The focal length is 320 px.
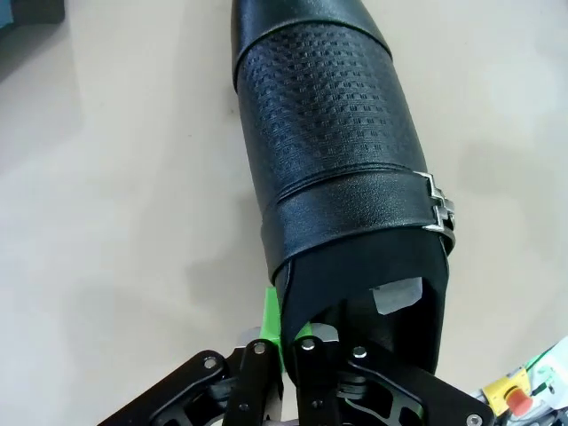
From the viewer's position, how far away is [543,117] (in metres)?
0.188

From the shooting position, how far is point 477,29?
171 mm

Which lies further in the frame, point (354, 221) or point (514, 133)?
point (514, 133)

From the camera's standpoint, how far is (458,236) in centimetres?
20.7

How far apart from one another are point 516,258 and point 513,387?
0.320 m

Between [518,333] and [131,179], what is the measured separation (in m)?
0.352

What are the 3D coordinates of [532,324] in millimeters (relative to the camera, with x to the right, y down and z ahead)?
(245, 105, 237)

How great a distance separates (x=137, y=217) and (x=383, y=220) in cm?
15.4

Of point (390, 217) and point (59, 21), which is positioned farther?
point (59, 21)

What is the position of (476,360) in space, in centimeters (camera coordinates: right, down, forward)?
(17.7, 13.2, 24.0)

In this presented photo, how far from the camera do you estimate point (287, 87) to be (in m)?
0.120

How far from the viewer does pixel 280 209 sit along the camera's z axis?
119mm

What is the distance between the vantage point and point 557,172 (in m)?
0.200

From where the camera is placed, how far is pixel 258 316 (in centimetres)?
21.3

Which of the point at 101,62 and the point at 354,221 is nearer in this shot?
the point at 354,221

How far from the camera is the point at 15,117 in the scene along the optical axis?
167 millimetres

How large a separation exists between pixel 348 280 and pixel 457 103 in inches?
6.18

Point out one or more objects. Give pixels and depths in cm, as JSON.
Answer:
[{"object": "shoe", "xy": [328, 159], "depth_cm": 11.2}]
